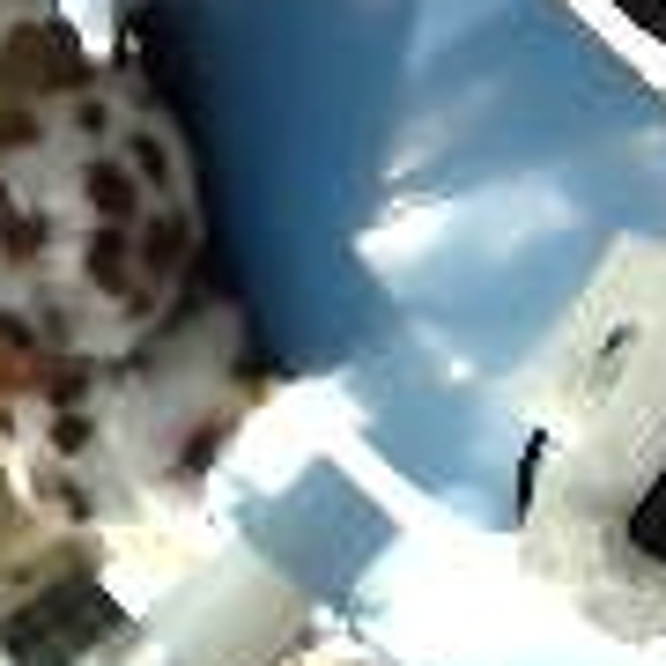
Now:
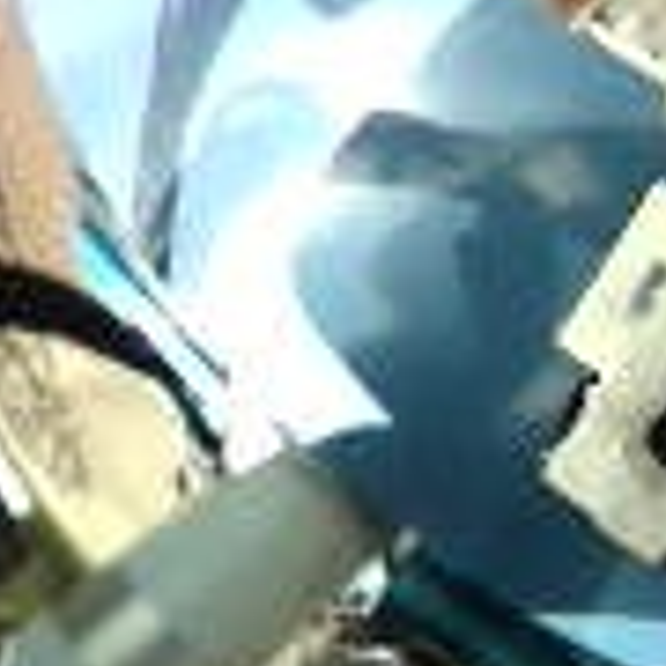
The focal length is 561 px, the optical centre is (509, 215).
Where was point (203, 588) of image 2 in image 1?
[192, 624]
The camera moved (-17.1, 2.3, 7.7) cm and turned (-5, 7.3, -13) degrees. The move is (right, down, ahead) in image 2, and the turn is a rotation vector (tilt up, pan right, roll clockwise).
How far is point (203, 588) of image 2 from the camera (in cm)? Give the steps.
Same point in image 1: (192, 624)
Lens distortion: too large to triangulate
Depth ≈ 21.5 cm
